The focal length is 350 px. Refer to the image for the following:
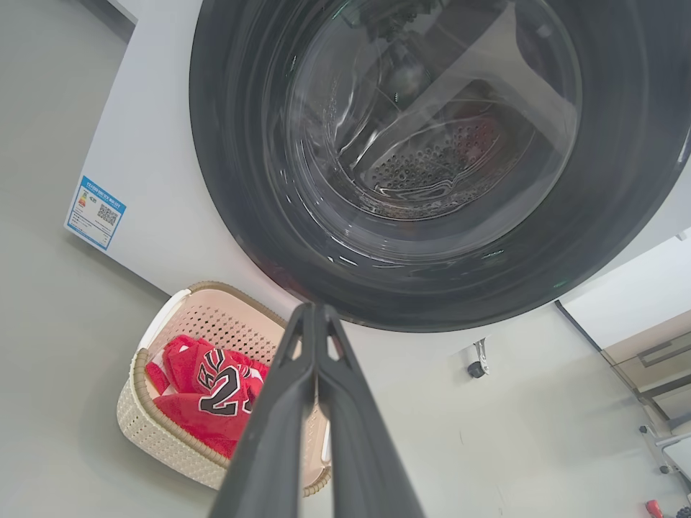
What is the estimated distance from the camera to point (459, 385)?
43.02 inches

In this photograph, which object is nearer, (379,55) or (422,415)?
(379,55)

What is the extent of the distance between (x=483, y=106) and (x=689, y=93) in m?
0.155

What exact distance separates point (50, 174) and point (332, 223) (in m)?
0.460

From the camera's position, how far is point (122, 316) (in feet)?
1.544

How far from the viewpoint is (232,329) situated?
49.8 centimetres

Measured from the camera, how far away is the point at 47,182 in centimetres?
49.0

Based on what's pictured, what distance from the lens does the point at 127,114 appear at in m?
0.362

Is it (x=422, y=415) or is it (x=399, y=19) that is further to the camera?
(x=422, y=415)

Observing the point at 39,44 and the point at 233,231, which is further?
the point at 39,44

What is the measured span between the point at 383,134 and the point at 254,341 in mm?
334

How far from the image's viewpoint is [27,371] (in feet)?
1.157

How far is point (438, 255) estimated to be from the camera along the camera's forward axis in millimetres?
435

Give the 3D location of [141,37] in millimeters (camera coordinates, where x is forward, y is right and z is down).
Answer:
(316, -192, -210)

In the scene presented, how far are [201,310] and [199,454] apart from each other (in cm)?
20.1

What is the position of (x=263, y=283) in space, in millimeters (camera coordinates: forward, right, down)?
(486, -115, 35)

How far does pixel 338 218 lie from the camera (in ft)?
1.434

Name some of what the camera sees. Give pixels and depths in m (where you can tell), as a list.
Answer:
- door [452,157]: 0.399 m
- jersey [206,392]
